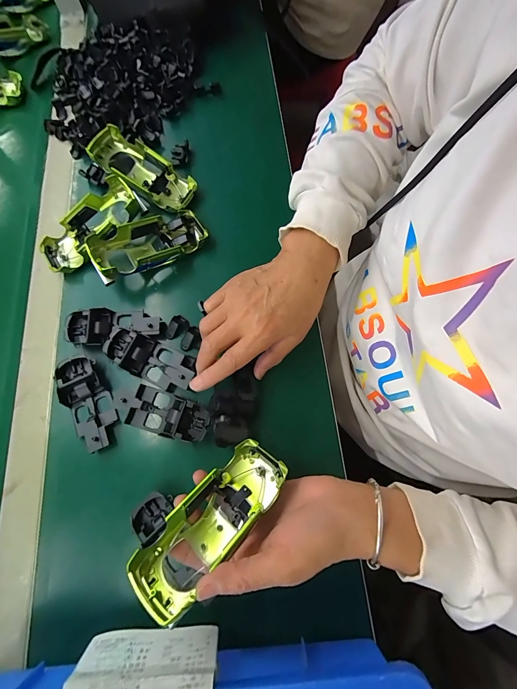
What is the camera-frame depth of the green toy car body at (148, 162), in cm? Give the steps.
Edges: (95, 137), (190, 202)
True size across the line of sight ≈ 15.1 cm
Size in the image = √((190 − 95)² + (202 − 137)²) = 115 px
Focal length ≈ 300 px
Distance from the camera = focal length × true size ÷ size in the image = 300 × 15.1 ÷ 115 = 39.4 cm
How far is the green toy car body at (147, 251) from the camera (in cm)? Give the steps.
Edges: (91, 263), (203, 225)
True size across the line of sight ≈ 13.9 cm
Size in the image = √((203 − 91)² + (263 − 225)²) = 118 px
Distance from the camera = focal length × true size ÷ size in the image = 300 × 13.9 ÷ 118 = 35.3 cm
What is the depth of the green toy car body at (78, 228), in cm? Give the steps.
Edges: (49, 265), (134, 192)
True size across the line of sight ≈ 13.7 cm
Size in the image = √((134 − 49)² + (265 − 192)²) = 112 px
Distance from the camera = focal length × true size ÷ size in the image = 300 × 13.7 ÷ 112 = 36.7 cm
